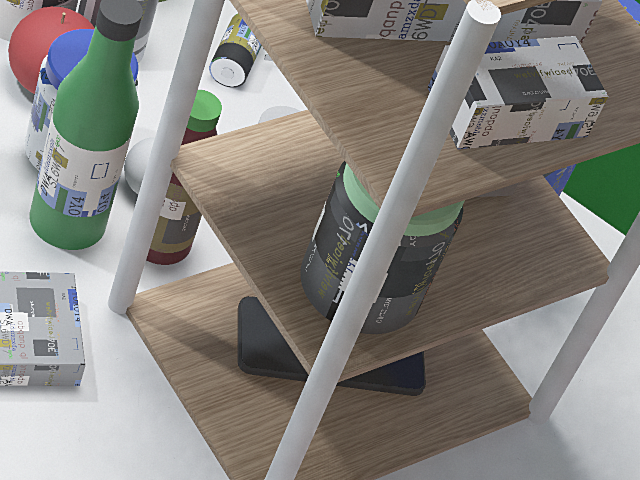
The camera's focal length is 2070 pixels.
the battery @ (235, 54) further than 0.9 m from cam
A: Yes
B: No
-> A: Yes
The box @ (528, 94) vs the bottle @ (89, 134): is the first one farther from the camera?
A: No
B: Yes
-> A: No
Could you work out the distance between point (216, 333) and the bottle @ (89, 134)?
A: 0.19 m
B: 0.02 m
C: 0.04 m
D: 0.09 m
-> A: 0.19 m
